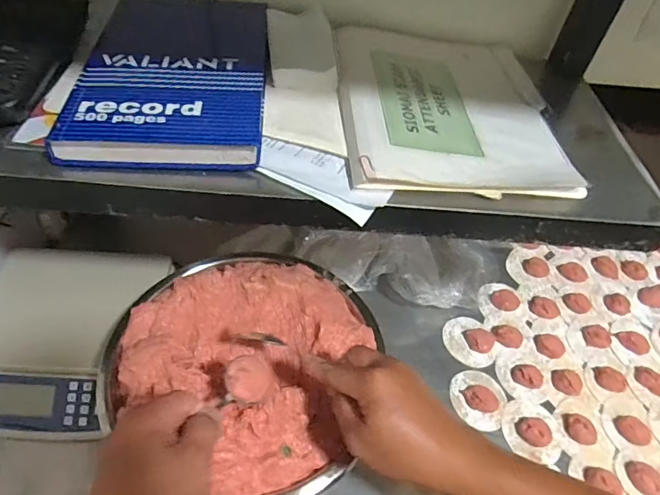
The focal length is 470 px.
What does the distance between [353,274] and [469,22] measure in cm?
37.5

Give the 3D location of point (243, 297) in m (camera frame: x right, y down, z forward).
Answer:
(-0.100, 0.058, 0.544)

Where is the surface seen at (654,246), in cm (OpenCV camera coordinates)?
(30.7, -0.1, 44.6)

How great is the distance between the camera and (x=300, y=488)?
0.438m

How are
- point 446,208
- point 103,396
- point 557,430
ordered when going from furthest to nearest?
1. point 557,430
2. point 103,396
3. point 446,208

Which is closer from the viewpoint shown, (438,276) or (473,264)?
(438,276)

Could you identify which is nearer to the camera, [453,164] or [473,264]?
[453,164]

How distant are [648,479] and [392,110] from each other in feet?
1.718

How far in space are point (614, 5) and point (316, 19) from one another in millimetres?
344

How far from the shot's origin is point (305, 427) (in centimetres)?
44.9

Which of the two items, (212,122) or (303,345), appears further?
(303,345)

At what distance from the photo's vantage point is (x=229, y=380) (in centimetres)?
40.5

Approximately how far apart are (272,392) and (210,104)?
273 millimetres

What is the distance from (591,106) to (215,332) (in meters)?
0.516

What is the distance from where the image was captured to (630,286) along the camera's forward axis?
0.768 metres

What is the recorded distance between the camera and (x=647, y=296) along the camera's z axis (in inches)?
29.80

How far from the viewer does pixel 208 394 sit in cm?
44.6

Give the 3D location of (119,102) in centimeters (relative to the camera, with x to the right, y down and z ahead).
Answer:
(-18.8, -13.0, 42.2)

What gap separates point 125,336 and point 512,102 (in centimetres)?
50.3

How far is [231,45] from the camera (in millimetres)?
540

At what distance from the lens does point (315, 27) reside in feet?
1.865

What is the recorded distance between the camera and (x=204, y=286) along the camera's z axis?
0.543 meters

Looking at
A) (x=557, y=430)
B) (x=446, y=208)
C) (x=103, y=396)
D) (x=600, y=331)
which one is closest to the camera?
(x=446, y=208)
